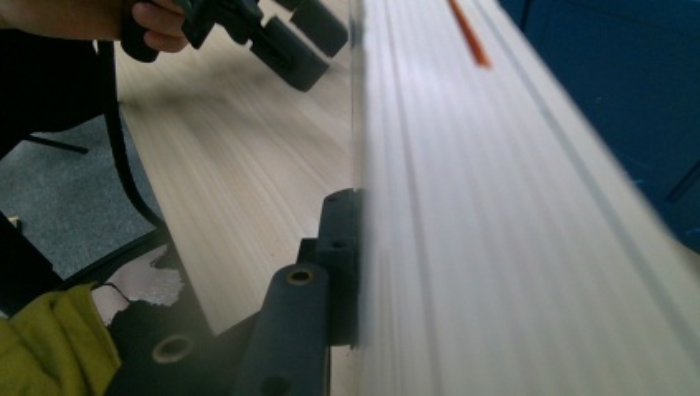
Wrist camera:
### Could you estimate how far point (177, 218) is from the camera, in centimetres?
about 20.4 cm

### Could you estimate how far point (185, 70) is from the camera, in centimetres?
about 31.0 cm

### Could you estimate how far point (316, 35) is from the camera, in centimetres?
about 25.8 cm

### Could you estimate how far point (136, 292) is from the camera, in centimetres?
about 26.4 cm

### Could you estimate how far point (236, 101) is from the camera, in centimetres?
about 26.8 cm

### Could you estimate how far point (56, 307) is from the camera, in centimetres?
about 26.4 cm

